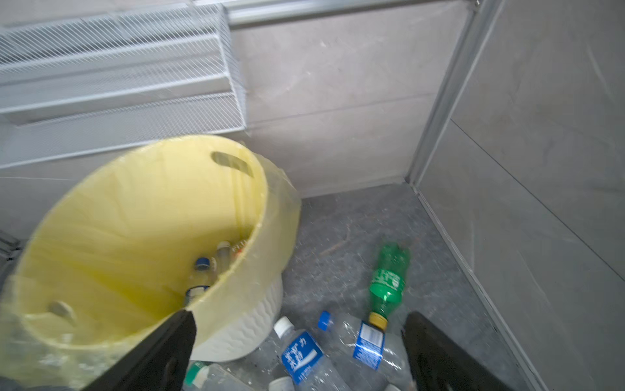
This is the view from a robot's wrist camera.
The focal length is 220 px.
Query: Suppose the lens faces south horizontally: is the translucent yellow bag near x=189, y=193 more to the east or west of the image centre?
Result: east
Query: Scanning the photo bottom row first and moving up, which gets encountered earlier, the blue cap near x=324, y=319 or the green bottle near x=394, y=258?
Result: the blue cap
